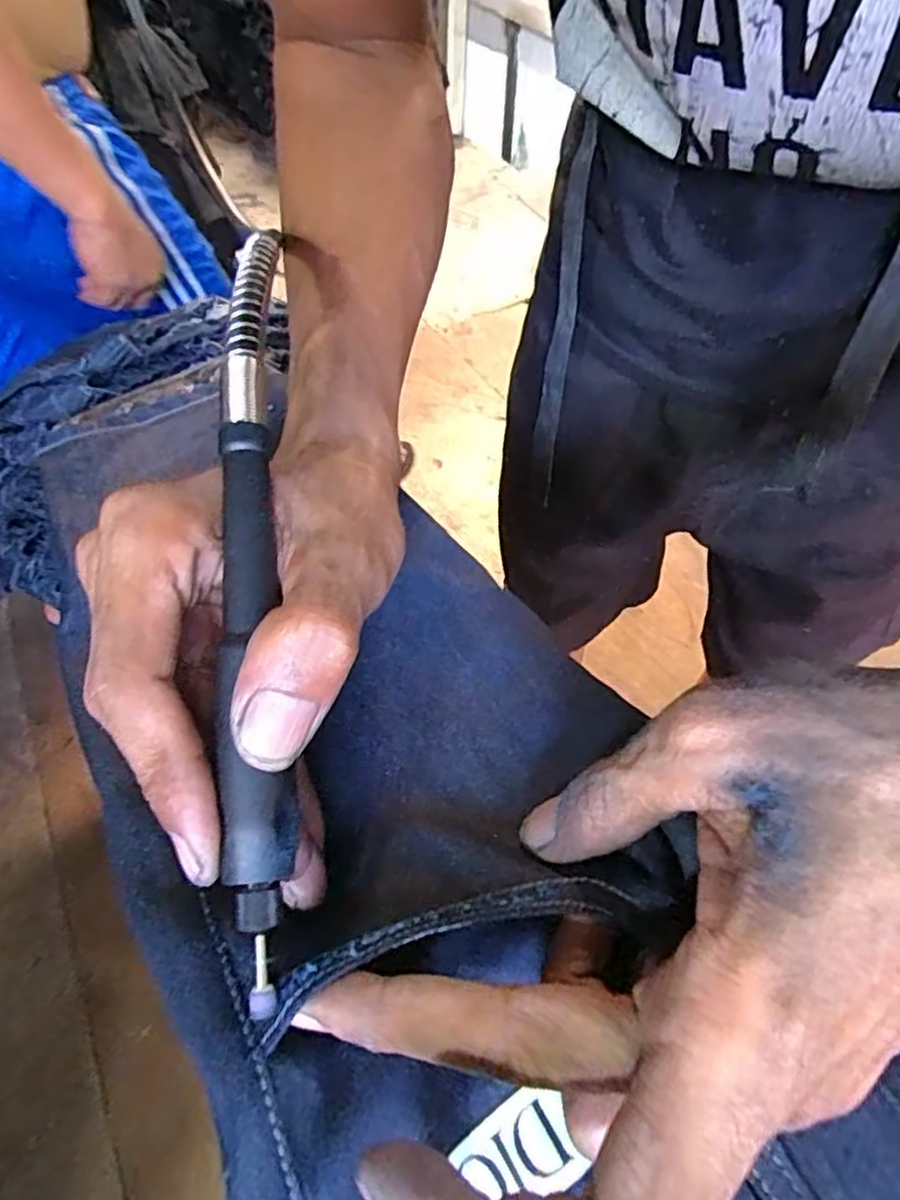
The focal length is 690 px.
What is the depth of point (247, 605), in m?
0.184
